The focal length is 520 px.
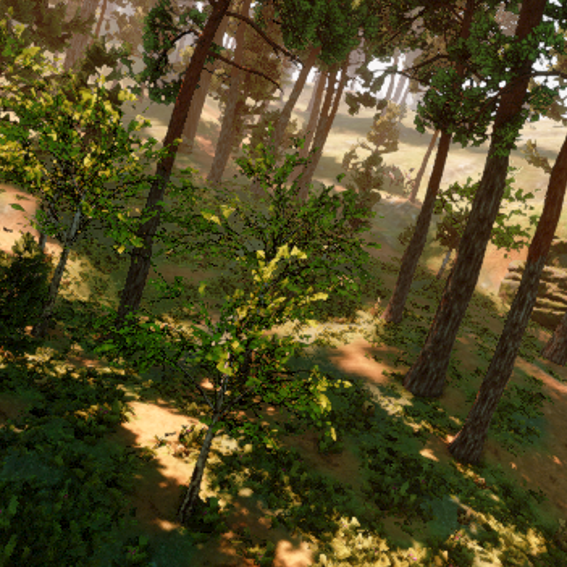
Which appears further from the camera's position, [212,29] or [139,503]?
[212,29]

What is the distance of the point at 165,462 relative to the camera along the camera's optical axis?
472 inches

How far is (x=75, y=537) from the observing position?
9445 mm

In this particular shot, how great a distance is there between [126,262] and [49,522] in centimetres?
1810

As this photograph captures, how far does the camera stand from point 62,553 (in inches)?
357

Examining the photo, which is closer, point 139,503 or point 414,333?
point 139,503

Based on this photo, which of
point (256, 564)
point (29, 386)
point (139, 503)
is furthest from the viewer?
point (29, 386)

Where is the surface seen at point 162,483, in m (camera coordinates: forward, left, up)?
(11.30, 2.47, -4.09)

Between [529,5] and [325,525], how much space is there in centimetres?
1526

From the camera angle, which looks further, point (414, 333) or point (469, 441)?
point (414, 333)

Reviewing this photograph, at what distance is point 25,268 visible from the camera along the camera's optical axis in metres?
12.2

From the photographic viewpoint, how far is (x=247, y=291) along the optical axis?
25984mm

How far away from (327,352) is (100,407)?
901 cm

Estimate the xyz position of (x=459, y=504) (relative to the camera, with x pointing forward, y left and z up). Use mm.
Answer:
(12935, -4328, -5318)

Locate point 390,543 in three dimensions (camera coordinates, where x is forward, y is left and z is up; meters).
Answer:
(11.16, -2.25, -5.32)

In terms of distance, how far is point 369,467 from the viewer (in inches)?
535

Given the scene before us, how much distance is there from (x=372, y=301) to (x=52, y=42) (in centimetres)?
2554

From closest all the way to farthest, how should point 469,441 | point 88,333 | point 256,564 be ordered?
point 256,564 → point 469,441 → point 88,333

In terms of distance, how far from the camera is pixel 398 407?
16568 mm

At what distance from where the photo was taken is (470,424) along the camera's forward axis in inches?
577

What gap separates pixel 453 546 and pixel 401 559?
138 cm

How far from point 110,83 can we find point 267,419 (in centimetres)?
7350

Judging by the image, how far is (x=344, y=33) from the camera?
16.0 metres
